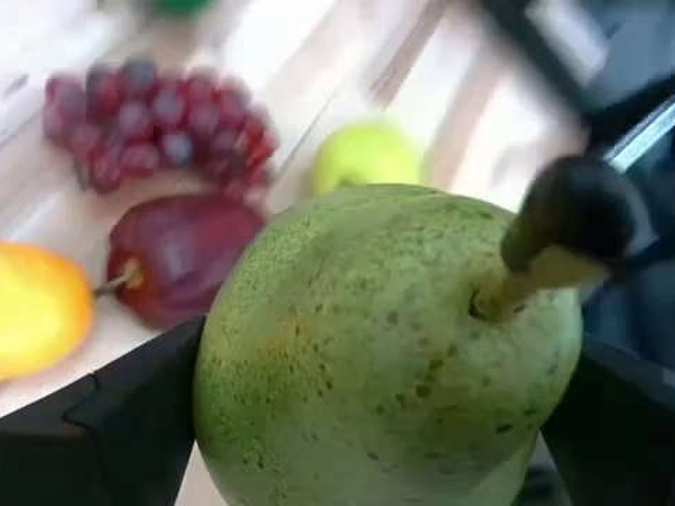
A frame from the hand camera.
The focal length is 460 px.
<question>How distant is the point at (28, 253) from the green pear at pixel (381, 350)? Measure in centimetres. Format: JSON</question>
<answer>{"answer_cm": 18.1}</answer>
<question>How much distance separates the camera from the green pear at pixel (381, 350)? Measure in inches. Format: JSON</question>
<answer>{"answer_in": 2.6}</answer>
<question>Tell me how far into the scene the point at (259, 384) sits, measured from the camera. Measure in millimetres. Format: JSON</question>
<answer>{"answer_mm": 74}</answer>
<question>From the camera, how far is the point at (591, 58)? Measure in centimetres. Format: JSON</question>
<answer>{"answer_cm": 62.6}</answer>
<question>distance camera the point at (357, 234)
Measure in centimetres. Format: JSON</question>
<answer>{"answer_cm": 7.5}</answer>
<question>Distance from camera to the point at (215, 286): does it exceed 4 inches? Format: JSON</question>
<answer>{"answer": true}</answer>
